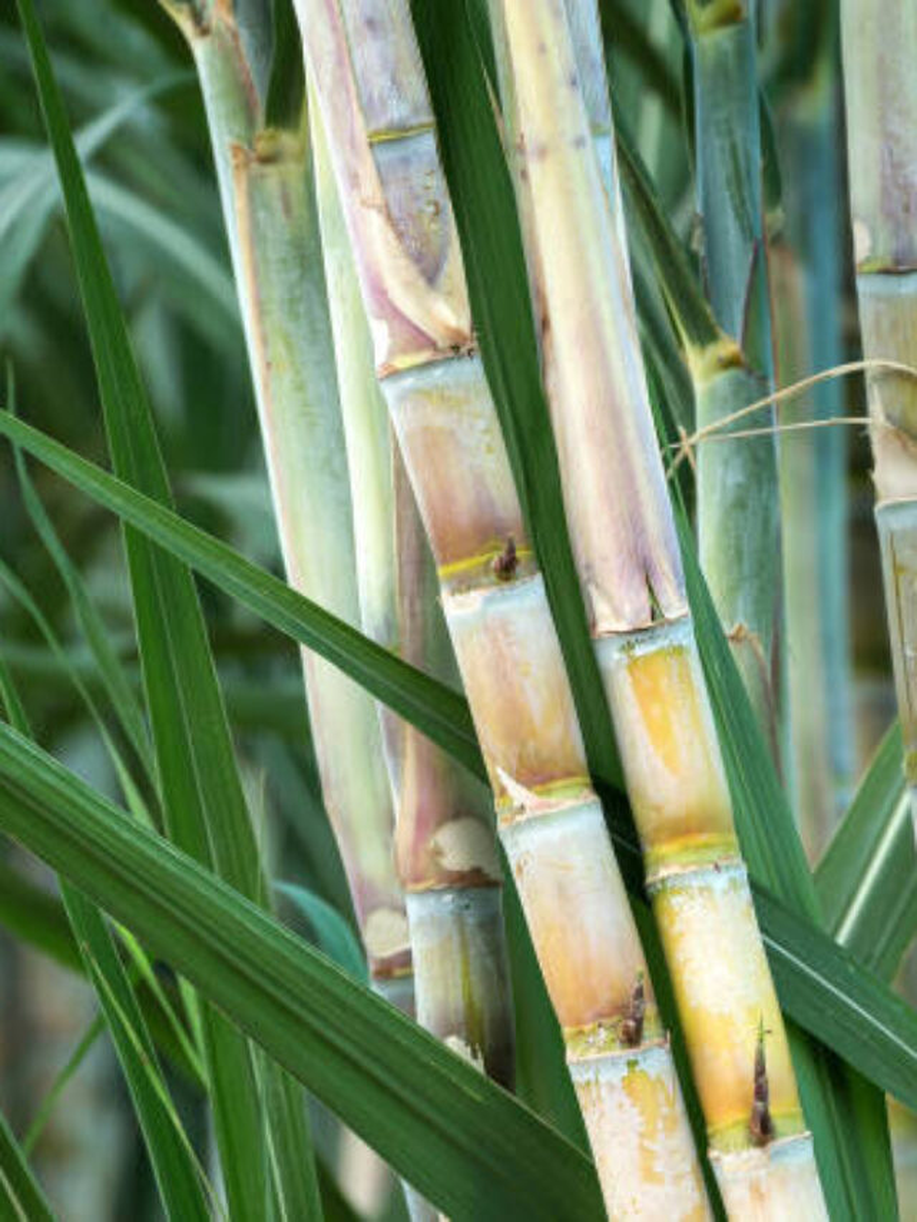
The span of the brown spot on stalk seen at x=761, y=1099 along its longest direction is 4.0 centimeters.
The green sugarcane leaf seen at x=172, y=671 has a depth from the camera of 114.2 centimeters.
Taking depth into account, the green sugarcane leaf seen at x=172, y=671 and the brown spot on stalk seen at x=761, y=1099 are 29.9 centimeters apart.
